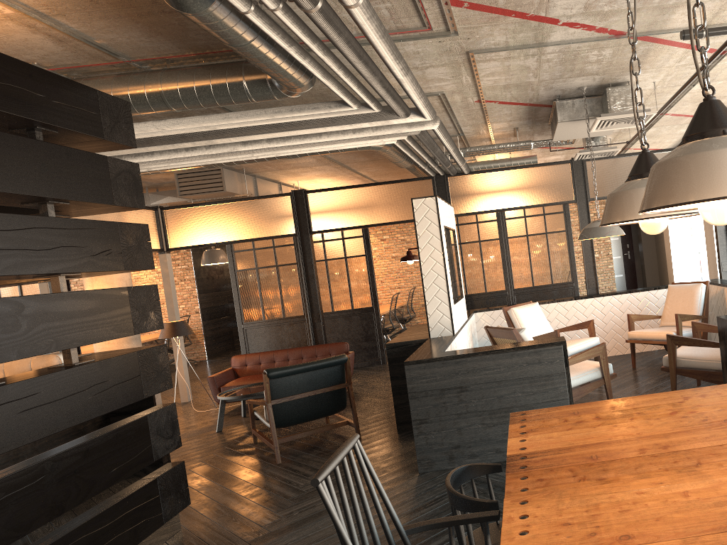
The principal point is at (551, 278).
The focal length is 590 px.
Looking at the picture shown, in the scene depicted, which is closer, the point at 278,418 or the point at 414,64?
the point at 414,64

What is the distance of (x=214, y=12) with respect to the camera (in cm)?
272

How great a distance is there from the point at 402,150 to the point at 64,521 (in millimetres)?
4223

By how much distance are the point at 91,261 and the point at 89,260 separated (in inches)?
0.4

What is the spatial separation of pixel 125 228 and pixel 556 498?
3300mm

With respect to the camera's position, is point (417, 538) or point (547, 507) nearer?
point (547, 507)

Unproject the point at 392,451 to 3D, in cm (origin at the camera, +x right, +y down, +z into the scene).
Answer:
(-131, 143, 488)

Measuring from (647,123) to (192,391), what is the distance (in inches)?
310

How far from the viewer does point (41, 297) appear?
113 inches

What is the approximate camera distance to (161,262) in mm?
8164

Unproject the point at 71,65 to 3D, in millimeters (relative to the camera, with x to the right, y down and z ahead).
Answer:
(-3168, -1405, 3897)

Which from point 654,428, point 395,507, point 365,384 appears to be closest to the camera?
point 654,428

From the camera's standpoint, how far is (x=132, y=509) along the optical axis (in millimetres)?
3312

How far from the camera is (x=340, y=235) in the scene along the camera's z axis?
9.35 meters

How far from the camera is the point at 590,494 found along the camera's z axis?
1696 mm

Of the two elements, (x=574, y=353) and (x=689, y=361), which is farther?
(x=574, y=353)

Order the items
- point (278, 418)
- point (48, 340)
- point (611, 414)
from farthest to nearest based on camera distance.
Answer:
point (278, 418), point (48, 340), point (611, 414)

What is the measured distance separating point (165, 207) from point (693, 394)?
8.26 meters

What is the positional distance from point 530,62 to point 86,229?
3367 millimetres

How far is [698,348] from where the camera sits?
5394mm

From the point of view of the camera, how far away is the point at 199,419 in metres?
7.01

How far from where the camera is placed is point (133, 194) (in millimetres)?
3657

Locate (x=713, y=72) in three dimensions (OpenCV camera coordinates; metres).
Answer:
(1.66, -2.12, 6.08)
